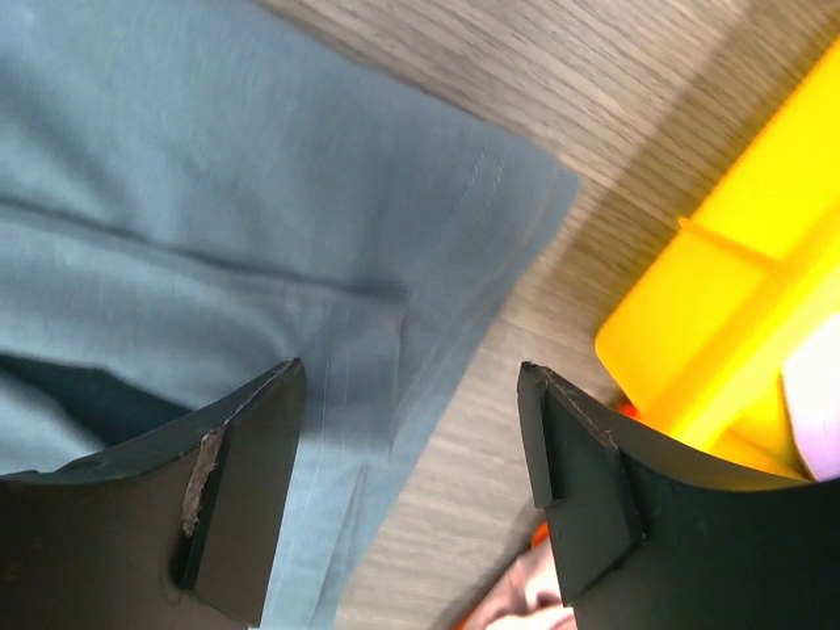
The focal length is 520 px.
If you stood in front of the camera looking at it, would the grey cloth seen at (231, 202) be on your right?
Yes.

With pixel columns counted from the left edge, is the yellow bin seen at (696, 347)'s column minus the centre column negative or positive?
Positive.

